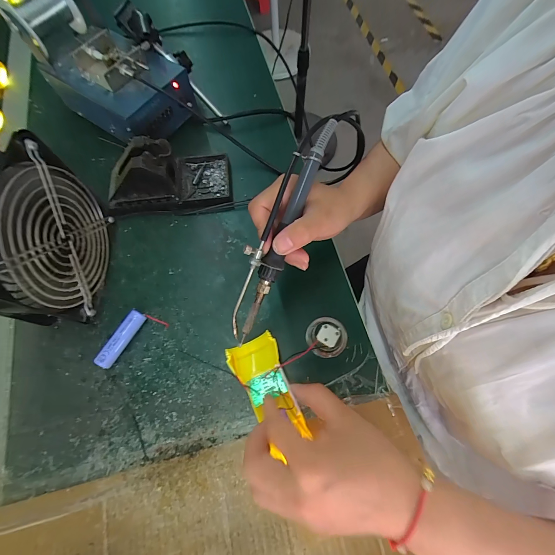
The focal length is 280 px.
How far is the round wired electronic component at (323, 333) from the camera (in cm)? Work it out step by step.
Edge pixels: (305, 337), (348, 337)
True span across the line of sight ≈ 4.7 cm
Span in pixels = 348 - 305 = 43 px
Depth = focal length × true span / span in pixels = 280 × 4.7 / 43 = 30.6 cm
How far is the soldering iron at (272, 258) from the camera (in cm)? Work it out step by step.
Edge pixels: (338, 122), (233, 333)
True span across the line of sight ≈ 20.6 cm
Span in pixels = √((338 - 233)² + (333 - 122)²) = 236 px
Depth = focal length × true span / span in pixels = 280 × 20.6 / 236 = 24.4 cm
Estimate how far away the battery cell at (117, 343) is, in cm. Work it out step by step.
Edge pixels: (140, 312), (99, 367)
True span across the line of sight ≈ 7.4 cm
Span in pixels = √((140 - 99)² + (367 - 312)²) = 69 px
Depth = focal length × true span / span in pixels = 280 × 7.4 / 69 = 30.0 cm
